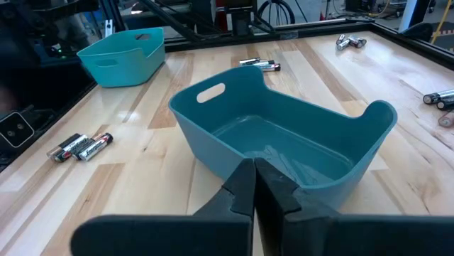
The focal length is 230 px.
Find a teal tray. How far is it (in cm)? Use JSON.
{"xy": [122, 60], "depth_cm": 46.8}
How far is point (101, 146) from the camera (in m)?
0.331
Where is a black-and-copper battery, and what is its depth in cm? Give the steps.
Location: (95, 148)
Endpoints: (81, 158), (111, 135)
Apparent span = √((111 − 81)² + (158 − 135)²) = 38 px
True span ≈ 5.1 cm
Depth = focal length × true span ÷ apparent span = 230 × 5.1 ÷ 38 = 30.9 cm
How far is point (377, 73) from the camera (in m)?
0.435
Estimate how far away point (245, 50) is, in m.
0.631
